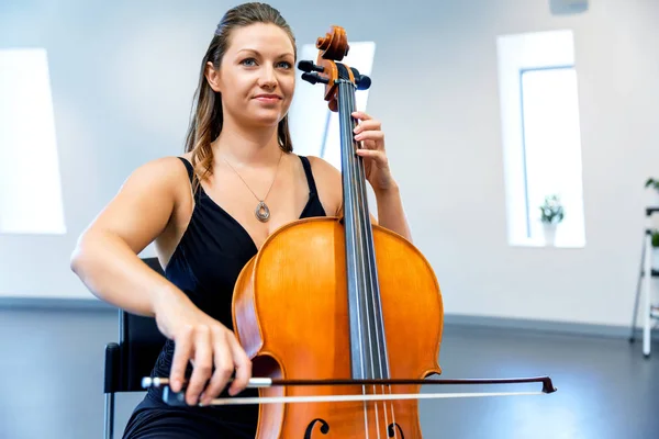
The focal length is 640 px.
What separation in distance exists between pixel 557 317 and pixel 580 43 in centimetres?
211

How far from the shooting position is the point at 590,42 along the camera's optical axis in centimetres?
478

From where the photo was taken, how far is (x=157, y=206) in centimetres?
116

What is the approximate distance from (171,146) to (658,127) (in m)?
4.13

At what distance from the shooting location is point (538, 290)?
505cm

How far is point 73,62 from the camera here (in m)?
6.19

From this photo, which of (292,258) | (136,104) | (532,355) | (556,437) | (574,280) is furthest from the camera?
(136,104)

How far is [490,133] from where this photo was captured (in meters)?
5.14

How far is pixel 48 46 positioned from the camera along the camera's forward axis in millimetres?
6199

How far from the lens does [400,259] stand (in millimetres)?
1186

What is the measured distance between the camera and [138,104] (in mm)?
6102

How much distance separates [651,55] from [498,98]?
112 centimetres

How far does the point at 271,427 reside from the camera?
0.97m

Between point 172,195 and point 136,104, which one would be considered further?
point 136,104

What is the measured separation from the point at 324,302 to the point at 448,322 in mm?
4536

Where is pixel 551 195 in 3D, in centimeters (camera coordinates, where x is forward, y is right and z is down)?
(527, 184, -19)

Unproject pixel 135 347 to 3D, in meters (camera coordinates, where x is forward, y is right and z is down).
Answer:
(1.53, -0.46, 0.31)

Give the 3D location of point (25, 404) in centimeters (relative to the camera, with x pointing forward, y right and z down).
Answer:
(319, -151, 92)

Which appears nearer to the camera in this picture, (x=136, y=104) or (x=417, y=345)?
(x=417, y=345)

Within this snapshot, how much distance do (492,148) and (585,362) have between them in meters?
1.90

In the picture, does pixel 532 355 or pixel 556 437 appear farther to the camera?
pixel 532 355

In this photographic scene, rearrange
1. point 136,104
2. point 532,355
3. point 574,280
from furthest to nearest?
point 136,104, point 574,280, point 532,355

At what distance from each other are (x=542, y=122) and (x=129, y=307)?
494 cm
